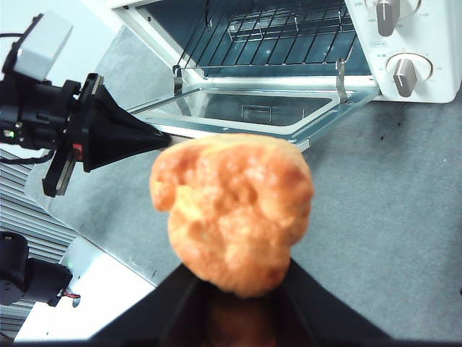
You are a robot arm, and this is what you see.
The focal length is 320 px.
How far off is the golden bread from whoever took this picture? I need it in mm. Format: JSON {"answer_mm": 81}
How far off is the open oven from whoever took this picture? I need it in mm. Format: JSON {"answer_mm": 237}
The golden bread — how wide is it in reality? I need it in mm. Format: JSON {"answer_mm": 42}
